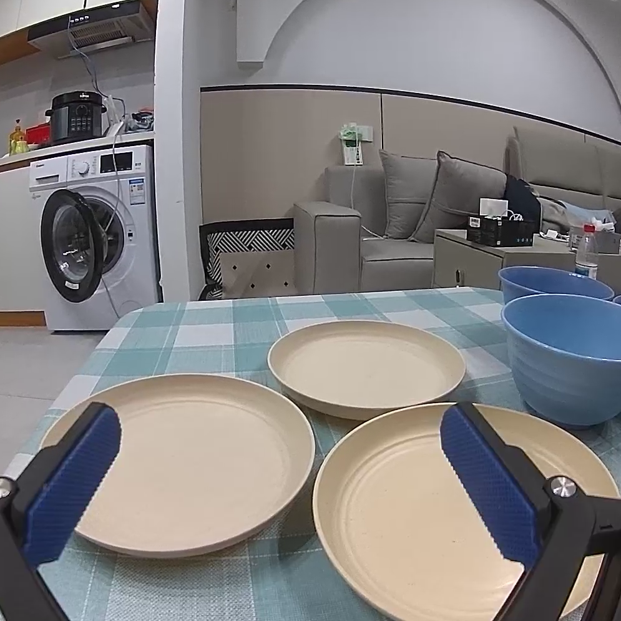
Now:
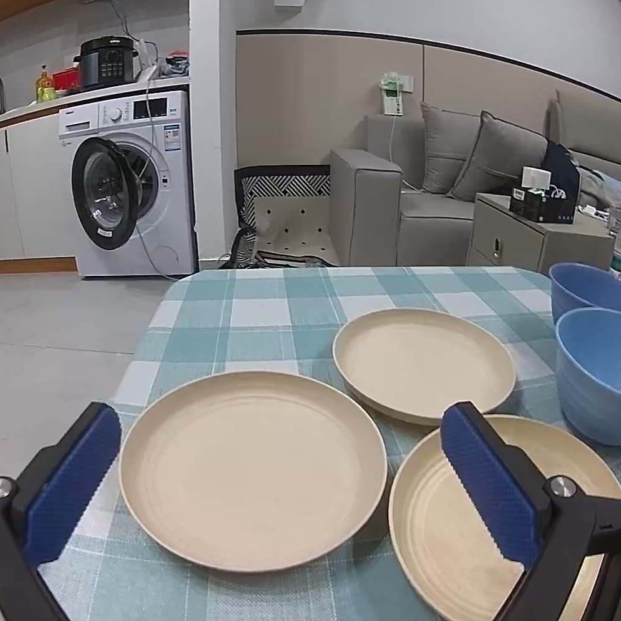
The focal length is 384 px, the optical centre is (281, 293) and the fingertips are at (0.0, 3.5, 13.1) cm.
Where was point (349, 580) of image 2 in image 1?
[272, 576]
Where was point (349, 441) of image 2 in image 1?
[280, 437]
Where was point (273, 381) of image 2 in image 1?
[204, 384]
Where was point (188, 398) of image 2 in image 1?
[117, 400]
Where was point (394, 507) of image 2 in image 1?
[320, 498]
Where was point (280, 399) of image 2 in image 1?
[213, 403]
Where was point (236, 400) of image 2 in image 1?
[168, 404]
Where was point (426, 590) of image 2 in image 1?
[366, 587]
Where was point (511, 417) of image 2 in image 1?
[483, 407]
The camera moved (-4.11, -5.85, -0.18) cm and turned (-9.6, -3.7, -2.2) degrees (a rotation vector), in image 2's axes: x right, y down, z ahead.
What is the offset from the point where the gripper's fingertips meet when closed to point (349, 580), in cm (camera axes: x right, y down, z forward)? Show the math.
Match in image 1: (272, 576)
Lens distortion: too large to triangulate
Estimated depth ≈ 18.8 cm
Right of the camera ≈ 4.3 cm
Down from the camera ≈ 18.0 cm
From the fingertips = (right, down, depth) − fingertips = (4.3, 18.0, 18.8) − (0.0, 3.5, 13.1) = (4.3, 14.5, 5.7) cm
Between the fingers? no
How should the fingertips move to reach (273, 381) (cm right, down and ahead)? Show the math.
Match in image 1: (204, 384)
Lens distortion: small
Without the rotation = (204, 384) rotated by (9.6, 3.7, 2.2) degrees = (229, 315)
Shift in y = 315 − 381 = -66 px
Pixels from centre = 315 − 293 = 22 px
Depth = (focal length × move down − pixels from centre × move ahead) ÷ shift = (384 × (-5.85) − 22 × (-0.18)) ÷ (-66) = (-2246.4 − (-3.96)) ÷ (-66) = -2242.44 ÷ (-66) = 34.0 cm
Right of the camera = (x − centre x) × depth ÷ focal length = (273 − 281) × 34.0 ÷ 384 = -0.7 cm
Down from the camera = (y − centre y) × depth ÷ focal length = (381 − 293) × 34.0 ÷ 384 = 7.8 cm
From the fingertips = (right, down, depth) − fingertips = (-0.7, 7.8, 34.0) − (0.0, 3.5, 13.1) = (-0.7, 4.3, 20.9) cm
Between the fingers? no
